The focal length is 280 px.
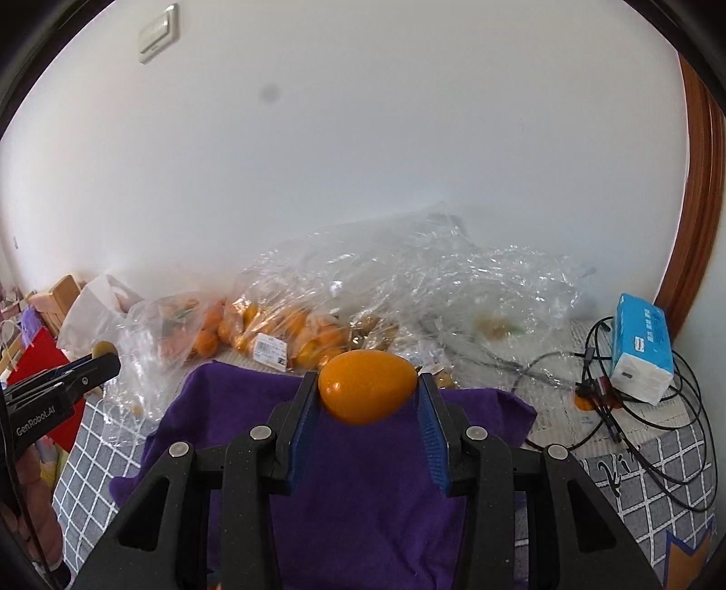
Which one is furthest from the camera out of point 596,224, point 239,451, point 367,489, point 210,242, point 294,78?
point 210,242

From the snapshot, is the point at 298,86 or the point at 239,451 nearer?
the point at 239,451

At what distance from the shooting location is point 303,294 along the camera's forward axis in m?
0.343

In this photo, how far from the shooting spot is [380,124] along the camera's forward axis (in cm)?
26.2

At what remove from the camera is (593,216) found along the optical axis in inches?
10.44

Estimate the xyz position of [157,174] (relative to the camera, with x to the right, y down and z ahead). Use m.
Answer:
(-0.348, -0.220, 0.323)

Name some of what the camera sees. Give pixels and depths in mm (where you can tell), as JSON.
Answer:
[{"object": "brown fruit", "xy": [105, 348]}, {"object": "oval orange kumquat", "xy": [368, 386], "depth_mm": 102}, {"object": "blue tissue pack", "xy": [640, 350]}]

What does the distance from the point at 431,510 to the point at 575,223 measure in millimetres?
363

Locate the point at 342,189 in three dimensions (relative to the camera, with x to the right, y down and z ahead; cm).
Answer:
(-3.1, -14.2, 31.3)

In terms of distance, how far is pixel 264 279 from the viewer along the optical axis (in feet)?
1.107

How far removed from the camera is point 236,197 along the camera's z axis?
13.24 inches

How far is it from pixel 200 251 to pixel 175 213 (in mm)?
81

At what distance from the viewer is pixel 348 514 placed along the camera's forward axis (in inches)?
7.39

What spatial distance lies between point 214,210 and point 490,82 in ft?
1.312

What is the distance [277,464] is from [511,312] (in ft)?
0.943

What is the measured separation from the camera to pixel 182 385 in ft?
0.964

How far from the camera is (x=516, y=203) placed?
0.285 metres

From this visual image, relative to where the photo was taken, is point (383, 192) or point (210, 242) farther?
point (210, 242)
